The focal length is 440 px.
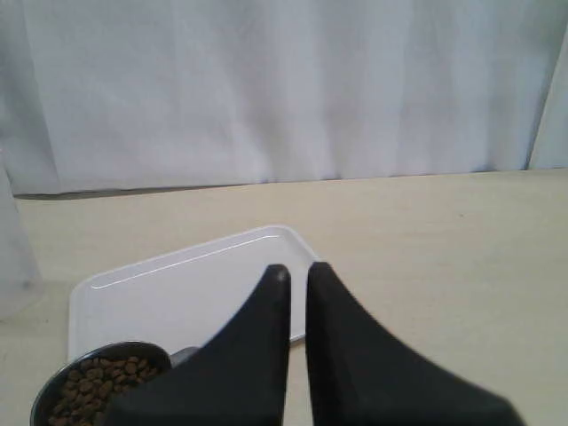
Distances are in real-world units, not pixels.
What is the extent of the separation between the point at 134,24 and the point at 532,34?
479 mm

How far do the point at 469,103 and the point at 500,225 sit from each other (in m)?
0.169

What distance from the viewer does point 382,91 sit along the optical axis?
57.0cm

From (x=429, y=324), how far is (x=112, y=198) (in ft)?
1.621

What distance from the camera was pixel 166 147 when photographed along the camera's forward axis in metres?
0.631

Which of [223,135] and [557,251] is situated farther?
[223,135]

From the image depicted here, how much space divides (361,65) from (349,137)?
0.328ft

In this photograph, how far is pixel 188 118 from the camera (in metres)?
0.605

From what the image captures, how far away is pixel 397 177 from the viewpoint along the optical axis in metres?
0.644

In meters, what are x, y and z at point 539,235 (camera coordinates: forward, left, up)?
(0.482, -0.279, -0.044)

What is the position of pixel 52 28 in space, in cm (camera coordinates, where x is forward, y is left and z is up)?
(54.9, 28.6, 20.7)

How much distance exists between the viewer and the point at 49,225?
23.80 inches

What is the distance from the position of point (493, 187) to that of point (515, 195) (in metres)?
0.031

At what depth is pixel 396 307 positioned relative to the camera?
39.7cm

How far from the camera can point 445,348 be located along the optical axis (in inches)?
13.82

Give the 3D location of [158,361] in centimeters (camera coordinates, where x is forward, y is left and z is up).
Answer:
(29.5, 8.3, -11.1)

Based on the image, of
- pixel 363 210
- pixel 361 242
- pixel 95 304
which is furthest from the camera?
pixel 363 210

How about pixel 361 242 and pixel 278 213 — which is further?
pixel 278 213

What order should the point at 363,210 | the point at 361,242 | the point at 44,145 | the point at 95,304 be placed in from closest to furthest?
1. the point at 95,304
2. the point at 361,242
3. the point at 363,210
4. the point at 44,145

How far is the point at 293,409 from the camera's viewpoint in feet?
1.017

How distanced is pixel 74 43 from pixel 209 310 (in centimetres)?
38.4

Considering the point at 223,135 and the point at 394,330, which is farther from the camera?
the point at 223,135

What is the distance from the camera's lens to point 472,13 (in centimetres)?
51.4
